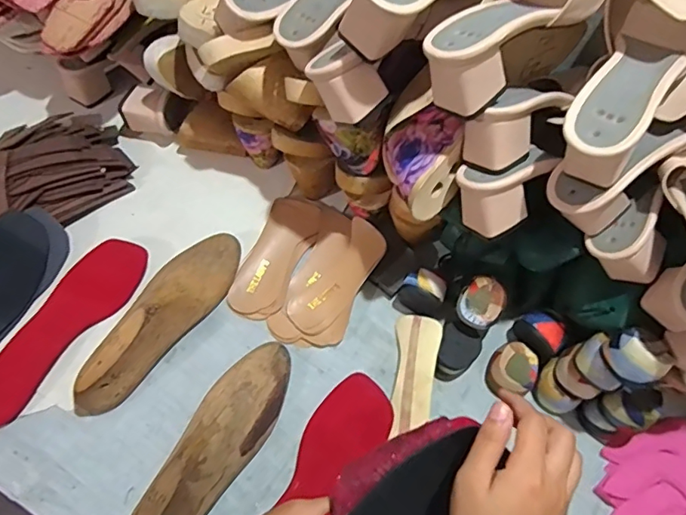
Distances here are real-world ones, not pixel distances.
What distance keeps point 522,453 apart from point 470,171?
25.0 centimetres

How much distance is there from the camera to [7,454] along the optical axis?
0.528 metres

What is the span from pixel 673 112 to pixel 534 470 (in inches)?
12.68

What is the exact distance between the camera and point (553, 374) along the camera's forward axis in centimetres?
57.1

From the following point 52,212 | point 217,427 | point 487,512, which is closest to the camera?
point 487,512

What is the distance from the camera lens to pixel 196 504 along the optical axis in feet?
1.608

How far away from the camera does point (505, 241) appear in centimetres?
57.0

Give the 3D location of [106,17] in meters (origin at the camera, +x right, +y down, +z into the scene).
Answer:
(-0.275, -0.279, 0.583)

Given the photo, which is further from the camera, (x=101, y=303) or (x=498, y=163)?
(x=101, y=303)

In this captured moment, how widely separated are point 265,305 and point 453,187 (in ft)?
0.877

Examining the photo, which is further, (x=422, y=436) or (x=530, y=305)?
(x=530, y=305)

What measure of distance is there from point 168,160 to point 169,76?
0.429 feet

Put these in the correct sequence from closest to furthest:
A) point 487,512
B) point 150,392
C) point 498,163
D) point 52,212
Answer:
1. point 487,512
2. point 498,163
3. point 150,392
4. point 52,212

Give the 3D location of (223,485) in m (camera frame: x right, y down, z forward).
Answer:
(-0.119, 0.225, 0.515)

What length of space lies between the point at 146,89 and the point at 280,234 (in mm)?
284

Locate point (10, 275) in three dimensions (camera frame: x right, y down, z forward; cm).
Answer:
(-38.3, 2.0, 59.0)

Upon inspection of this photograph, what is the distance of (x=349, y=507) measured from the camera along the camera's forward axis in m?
0.380

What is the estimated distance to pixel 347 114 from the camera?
460 millimetres

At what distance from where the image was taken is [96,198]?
25.92 inches

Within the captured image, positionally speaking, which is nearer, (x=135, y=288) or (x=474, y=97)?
(x=474, y=97)

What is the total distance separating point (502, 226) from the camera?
0.477m

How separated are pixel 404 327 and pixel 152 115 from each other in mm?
425

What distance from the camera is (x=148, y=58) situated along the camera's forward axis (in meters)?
0.598
